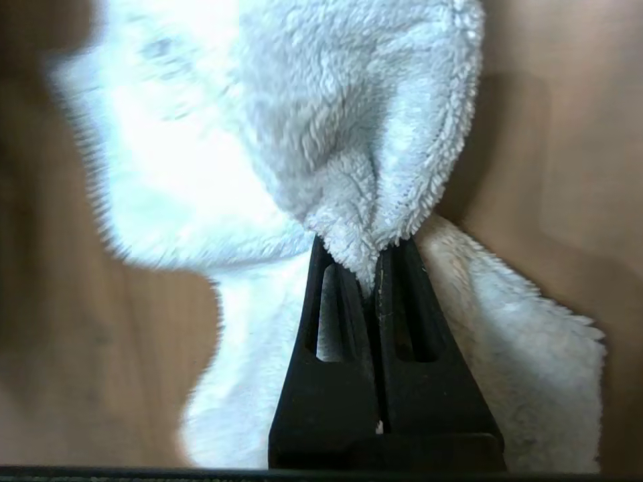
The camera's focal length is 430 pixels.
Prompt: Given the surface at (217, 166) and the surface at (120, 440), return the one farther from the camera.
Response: The surface at (120, 440)

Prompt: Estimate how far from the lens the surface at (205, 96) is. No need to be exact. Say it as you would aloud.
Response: Five inches

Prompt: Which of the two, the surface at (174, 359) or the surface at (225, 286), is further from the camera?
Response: The surface at (174, 359)

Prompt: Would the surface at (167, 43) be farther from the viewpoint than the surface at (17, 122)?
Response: No

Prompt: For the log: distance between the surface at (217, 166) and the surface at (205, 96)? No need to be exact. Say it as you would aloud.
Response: One inch

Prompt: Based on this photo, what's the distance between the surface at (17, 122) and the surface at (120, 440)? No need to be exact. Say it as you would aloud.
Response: Seven inches

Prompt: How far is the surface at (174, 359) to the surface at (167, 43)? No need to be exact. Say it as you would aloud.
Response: Six inches

